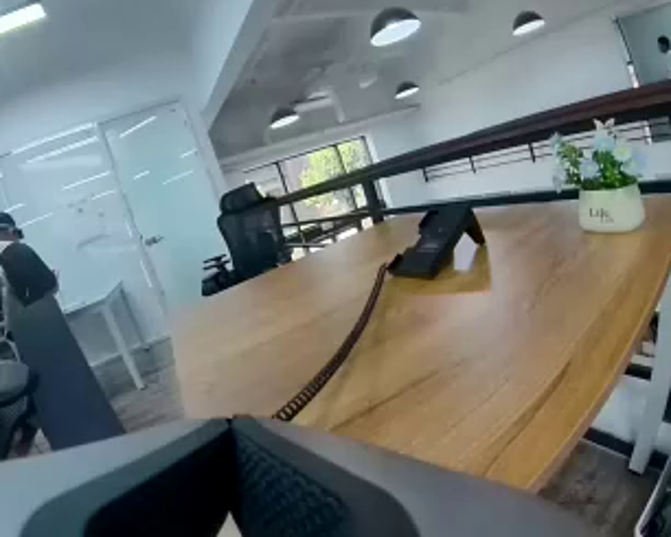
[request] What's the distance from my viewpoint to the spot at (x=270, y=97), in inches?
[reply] 193.0
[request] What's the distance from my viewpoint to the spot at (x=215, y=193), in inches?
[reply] 135.0
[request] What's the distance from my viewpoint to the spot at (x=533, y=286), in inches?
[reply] 20.1
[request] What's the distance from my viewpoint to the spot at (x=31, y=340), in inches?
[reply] 6.9
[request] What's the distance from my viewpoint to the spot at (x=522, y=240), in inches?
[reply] 27.8
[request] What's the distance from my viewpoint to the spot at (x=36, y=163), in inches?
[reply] 97.0
